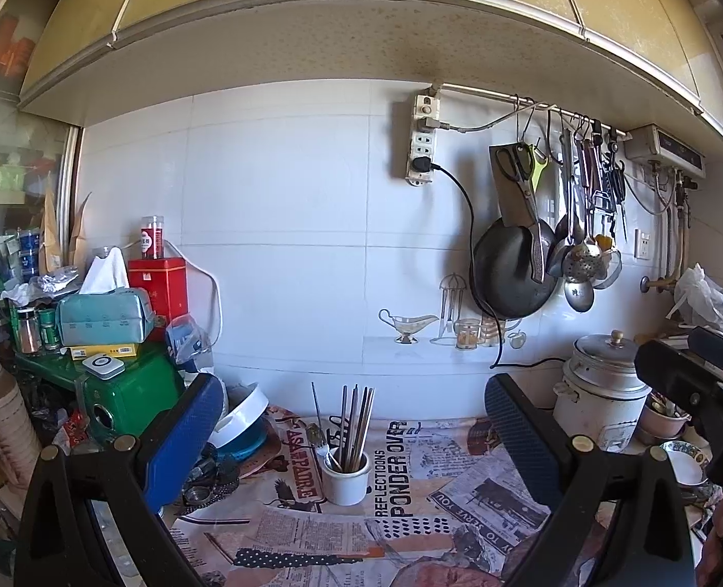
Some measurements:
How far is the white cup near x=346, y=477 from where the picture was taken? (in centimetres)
Roughly 47.4 centimetres from the viewpoint.

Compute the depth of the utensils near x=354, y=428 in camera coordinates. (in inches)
Somewhere near 22.1 inches.

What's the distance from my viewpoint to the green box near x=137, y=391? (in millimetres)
Depth: 440 millimetres.

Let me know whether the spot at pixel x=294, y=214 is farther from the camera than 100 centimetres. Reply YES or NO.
NO

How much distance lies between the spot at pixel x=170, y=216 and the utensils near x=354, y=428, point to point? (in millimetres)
It comes to 634 millimetres.

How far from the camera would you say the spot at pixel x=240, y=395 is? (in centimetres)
63.1 centimetres or so.

